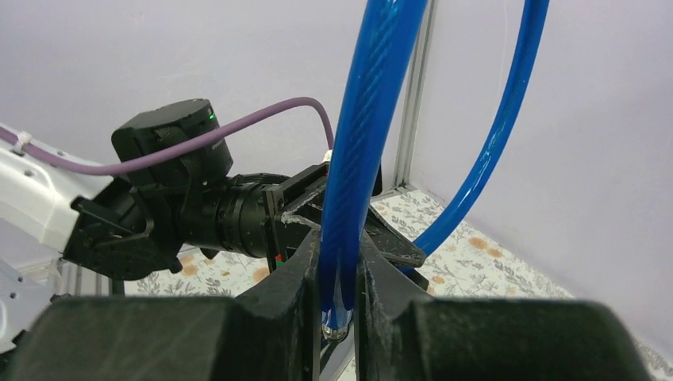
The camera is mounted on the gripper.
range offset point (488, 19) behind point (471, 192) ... 46.4 centimeters
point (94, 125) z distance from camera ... 56.8 centimeters
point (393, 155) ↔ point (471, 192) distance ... 76.5 centimeters
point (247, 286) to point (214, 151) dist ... 41.5 centimeters
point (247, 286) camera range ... 60.6 centimeters
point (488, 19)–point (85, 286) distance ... 87.9 centimeters
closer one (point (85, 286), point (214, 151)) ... point (214, 151)
